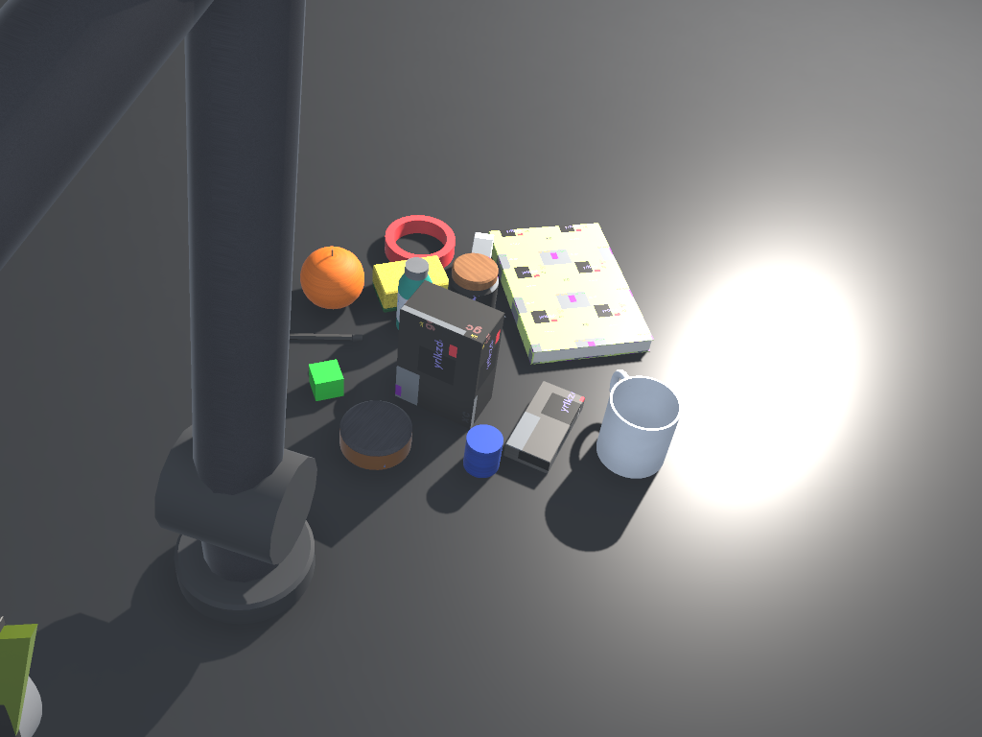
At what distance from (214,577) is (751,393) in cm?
71.8

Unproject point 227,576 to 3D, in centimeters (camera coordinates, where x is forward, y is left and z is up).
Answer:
(106.1, 26.6, -21.0)

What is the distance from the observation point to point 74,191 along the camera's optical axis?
4.963 feet

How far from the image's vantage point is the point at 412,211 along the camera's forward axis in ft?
5.12

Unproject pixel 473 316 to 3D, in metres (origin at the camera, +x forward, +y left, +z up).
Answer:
(1.204, 0.020, 0.060)

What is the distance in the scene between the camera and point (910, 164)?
1789mm

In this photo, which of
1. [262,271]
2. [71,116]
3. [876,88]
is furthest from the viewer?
[876,88]

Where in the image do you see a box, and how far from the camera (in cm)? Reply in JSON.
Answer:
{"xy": [544, 427], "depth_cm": 126.8}

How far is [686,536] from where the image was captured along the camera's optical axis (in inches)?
47.49

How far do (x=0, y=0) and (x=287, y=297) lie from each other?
4.364ft

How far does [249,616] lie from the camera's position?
3.480ft

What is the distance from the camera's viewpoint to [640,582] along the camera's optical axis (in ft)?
3.80

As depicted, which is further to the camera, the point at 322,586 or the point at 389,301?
the point at 389,301

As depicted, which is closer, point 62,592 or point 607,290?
point 62,592

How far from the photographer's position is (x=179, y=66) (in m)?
1.76

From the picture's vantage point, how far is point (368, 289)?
1.44 m

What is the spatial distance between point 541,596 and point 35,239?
854 mm

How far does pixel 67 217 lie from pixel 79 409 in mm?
364
